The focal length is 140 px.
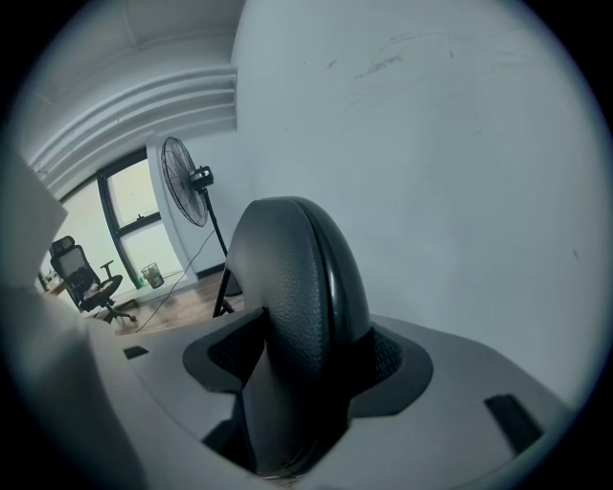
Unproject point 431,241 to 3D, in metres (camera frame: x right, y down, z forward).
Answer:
(0.197, -0.001, 0.188)

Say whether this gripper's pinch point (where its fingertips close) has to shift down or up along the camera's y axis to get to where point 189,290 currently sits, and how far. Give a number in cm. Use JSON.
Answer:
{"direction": "down", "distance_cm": 49.1}

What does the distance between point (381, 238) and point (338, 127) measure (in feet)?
0.853

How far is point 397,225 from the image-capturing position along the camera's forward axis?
0.777ft

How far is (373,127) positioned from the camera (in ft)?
0.675

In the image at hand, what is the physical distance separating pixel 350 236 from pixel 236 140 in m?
1.735

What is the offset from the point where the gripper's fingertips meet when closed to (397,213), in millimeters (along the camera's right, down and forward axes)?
(166, -103, 124)

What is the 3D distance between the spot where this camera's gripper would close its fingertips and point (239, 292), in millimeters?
1291

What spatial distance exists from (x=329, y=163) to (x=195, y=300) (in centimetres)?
159.4

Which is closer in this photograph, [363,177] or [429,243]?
[429,243]

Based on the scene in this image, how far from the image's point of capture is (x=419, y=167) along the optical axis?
170 mm

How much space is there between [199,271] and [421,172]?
79.92 inches

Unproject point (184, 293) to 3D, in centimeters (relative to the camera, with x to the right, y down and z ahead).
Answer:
(-136.6, 57.0, 128.0)

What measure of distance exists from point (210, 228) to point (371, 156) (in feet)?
5.595

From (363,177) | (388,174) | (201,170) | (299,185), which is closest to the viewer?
(388,174)

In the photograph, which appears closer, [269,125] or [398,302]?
[398,302]

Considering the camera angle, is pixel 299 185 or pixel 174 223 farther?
pixel 174 223

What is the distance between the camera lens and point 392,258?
265 mm

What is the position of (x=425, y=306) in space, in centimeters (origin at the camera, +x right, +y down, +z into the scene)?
(22.5, 12.2, 21.6)

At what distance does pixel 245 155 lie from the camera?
1203 mm

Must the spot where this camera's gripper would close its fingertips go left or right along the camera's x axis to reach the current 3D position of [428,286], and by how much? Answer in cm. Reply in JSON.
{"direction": "right", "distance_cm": 22.2}

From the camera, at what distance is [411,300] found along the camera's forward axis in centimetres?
24.3

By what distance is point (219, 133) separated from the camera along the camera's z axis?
4.014ft

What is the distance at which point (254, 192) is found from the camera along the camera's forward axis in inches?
51.85

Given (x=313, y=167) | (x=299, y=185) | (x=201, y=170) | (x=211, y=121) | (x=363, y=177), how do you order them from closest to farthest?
1. (x=363, y=177)
2. (x=313, y=167)
3. (x=299, y=185)
4. (x=201, y=170)
5. (x=211, y=121)

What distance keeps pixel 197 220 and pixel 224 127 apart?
3.600 feet

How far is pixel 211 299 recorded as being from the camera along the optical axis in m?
1.167
